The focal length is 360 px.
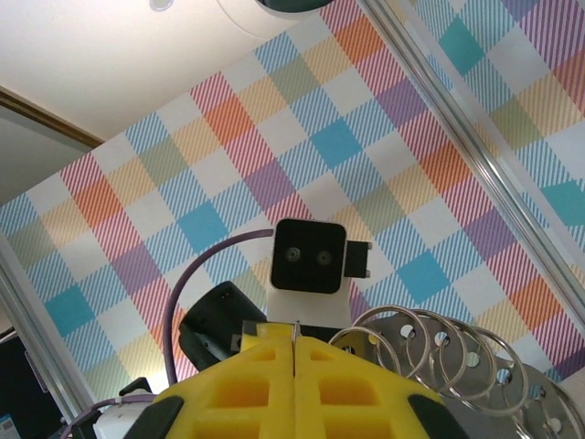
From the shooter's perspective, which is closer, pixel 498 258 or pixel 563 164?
pixel 563 164

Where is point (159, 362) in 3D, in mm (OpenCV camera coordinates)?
(-279, 307, 774)

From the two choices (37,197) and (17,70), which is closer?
(37,197)

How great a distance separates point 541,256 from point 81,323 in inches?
39.53

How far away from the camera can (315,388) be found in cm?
6.7

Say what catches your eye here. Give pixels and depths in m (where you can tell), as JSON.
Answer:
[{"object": "white ceiling", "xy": [137, 64], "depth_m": 2.056}, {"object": "slanting metal bar", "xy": [475, 155], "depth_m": 0.772}, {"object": "round fixture", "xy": [276, 5]}]

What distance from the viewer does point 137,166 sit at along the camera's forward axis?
0.81 metres

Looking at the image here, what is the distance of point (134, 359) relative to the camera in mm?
775

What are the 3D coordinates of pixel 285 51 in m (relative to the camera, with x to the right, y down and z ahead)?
(-0.006, -0.386, 0.817)

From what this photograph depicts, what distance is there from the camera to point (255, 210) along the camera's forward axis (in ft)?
2.61

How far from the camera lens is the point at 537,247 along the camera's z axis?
2.481 ft

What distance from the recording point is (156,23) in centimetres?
186.7

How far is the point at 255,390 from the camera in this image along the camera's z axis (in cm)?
7.2

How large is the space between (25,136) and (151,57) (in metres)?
0.90

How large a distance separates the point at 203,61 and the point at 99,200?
69.84 inches

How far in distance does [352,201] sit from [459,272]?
0.907 feet

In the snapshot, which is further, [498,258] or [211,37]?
[211,37]

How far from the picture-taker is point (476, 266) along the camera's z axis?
775 millimetres
